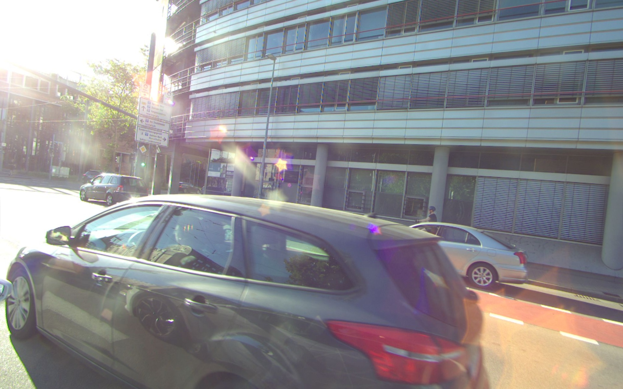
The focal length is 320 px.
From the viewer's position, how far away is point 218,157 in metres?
24.1

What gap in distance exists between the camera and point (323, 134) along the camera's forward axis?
16158mm

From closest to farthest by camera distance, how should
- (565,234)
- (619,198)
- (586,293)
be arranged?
(586,293), (619,198), (565,234)

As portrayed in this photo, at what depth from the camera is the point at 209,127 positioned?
2109cm

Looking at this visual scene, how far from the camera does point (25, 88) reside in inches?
2254

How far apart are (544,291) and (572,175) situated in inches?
223

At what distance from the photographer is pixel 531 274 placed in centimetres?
755

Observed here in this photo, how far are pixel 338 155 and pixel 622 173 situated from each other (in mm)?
11163

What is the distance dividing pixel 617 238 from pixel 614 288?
7.20ft

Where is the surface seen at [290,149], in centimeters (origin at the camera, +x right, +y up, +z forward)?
(-131, 306, 1887)

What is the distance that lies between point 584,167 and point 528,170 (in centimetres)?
179

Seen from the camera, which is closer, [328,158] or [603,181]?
[603,181]

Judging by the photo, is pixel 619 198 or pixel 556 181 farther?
pixel 556 181

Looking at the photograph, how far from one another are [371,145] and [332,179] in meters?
3.15

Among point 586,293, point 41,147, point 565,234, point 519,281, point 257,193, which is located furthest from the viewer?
point 41,147

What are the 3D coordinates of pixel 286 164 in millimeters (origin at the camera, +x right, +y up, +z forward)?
(-1527, 2201, 18686)

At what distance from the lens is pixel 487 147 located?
44.6 ft

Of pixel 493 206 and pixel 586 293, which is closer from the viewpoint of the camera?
pixel 586 293

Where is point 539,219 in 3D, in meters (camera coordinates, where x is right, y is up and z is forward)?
(8.89, -0.62, 12.58)

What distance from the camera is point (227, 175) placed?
2322 cm

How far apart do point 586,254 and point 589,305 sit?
5018 mm

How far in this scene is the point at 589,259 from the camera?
37.5 ft

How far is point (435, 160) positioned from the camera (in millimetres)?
13886
